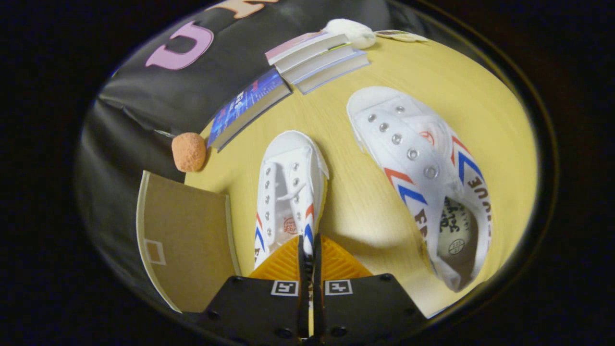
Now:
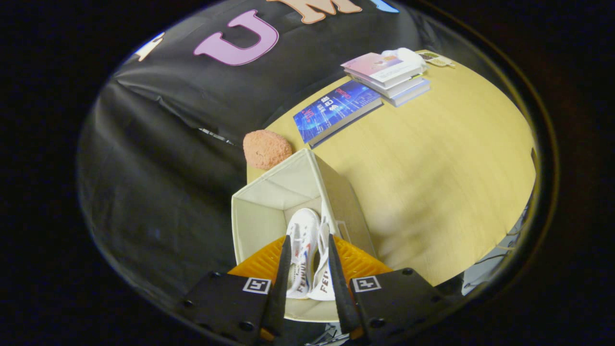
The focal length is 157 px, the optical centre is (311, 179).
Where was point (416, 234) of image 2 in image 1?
hidden
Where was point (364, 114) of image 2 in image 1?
[264, 111]
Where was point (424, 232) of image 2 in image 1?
hidden
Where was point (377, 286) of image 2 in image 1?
on the gripper
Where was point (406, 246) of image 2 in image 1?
hidden
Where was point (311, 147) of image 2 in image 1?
[217, 150]
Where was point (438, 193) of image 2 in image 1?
hidden
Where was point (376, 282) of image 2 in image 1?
on the gripper
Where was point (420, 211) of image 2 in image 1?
hidden
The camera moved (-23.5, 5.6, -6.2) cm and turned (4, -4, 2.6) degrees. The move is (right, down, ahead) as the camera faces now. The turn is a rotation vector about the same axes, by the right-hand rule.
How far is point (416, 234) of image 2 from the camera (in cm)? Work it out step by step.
In image 1: hidden, so can't triangulate
Depth ≈ 23.7 cm
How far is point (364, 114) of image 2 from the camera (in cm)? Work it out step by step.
In image 1: (264, 111)
Lens distortion: too large to triangulate
Depth ≈ 38.4 cm
